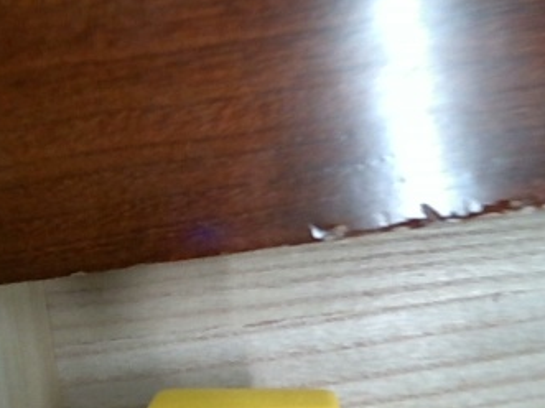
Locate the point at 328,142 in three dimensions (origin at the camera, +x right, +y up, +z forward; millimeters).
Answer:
(13, 14, 151)

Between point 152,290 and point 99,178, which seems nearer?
point 99,178

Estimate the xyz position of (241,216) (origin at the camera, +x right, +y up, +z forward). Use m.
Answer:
(-0.007, -0.003, 0.149)

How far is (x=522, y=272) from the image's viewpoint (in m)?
0.243

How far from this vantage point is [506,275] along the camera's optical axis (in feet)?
0.794

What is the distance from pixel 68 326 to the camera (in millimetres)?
229

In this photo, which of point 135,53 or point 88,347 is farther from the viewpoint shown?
point 88,347

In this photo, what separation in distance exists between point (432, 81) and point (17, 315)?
0.463 ft

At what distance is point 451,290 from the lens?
0.788 feet

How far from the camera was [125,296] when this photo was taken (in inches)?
9.06

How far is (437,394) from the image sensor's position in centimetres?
23.9

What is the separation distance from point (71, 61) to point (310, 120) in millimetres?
55

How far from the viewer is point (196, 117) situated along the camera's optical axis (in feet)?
0.487

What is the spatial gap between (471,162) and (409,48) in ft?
0.101

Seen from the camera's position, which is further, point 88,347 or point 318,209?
point 88,347

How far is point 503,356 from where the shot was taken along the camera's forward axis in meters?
0.242

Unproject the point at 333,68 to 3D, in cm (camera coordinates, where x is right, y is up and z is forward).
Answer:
(1.4, 3.1, 15.1)

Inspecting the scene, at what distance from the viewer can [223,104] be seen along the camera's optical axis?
0.488ft

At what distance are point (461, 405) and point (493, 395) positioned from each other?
0.013 meters

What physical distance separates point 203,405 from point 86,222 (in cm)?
5.4
